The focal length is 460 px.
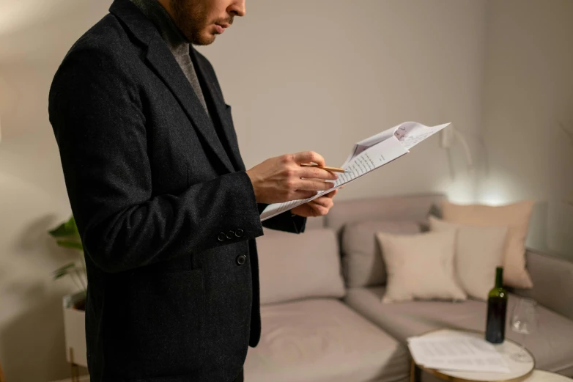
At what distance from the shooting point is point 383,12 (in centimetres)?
277

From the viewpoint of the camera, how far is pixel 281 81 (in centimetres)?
263

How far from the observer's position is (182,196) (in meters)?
0.82

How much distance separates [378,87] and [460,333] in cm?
155

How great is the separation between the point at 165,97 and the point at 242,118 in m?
1.73

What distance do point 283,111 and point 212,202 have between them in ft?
6.29

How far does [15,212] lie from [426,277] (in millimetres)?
2034

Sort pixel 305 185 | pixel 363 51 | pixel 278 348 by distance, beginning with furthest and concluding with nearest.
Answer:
pixel 363 51 → pixel 278 348 → pixel 305 185

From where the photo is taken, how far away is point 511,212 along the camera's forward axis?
8.30 ft

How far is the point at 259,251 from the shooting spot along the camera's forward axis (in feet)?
7.72

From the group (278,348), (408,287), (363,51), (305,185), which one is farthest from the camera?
(363,51)

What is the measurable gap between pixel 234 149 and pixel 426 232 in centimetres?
187

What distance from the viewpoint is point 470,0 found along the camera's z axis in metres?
2.96

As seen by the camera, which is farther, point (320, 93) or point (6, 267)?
point (320, 93)

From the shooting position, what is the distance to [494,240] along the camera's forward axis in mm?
2395

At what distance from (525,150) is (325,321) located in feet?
5.41

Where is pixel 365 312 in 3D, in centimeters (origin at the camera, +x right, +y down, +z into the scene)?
(39, 61, 233)

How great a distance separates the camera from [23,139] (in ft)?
7.25

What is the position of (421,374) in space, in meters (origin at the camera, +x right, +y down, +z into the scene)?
(0.57, 0.77, 1.96)

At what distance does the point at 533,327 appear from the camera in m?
1.87

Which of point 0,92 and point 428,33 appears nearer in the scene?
point 0,92

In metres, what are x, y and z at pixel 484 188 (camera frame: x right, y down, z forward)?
(1.35, -0.02, 3.17)

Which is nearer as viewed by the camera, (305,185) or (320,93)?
(305,185)
